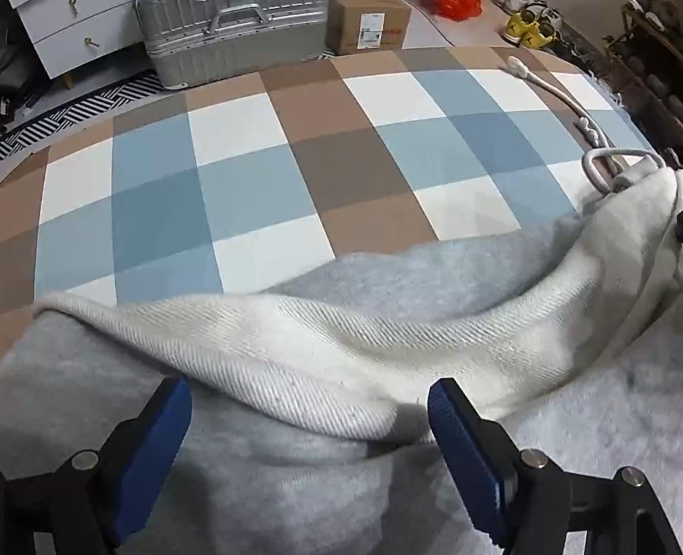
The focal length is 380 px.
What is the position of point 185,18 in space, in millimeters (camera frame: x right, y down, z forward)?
(-367, -652, 719)

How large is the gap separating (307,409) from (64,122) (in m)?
1.189

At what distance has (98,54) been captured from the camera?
85.8cm

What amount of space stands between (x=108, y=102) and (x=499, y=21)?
1.603m

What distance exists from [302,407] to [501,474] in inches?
2.66

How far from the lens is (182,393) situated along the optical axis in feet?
0.325

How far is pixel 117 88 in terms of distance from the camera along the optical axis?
0.904 metres

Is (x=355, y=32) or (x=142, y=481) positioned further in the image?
(x=355, y=32)

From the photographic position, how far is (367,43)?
3.396 ft

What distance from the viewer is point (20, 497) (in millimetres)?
50

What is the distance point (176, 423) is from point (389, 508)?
71 mm

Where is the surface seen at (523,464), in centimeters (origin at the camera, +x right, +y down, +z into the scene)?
(4.2, 4.1, 7.1)

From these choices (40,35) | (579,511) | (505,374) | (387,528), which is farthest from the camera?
(40,35)

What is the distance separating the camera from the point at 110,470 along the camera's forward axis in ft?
0.206

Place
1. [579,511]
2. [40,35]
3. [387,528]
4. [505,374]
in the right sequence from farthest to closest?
[40,35]
[505,374]
[387,528]
[579,511]

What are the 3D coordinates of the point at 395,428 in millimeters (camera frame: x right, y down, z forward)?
(19, 51, 120)

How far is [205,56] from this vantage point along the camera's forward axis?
0.848 metres

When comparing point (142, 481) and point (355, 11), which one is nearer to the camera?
point (142, 481)

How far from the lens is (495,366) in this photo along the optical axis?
0.148 meters

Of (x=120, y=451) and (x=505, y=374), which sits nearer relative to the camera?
(x=120, y=451)

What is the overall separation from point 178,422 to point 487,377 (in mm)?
120

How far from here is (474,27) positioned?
1.231 m

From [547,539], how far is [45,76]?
150.6 cm
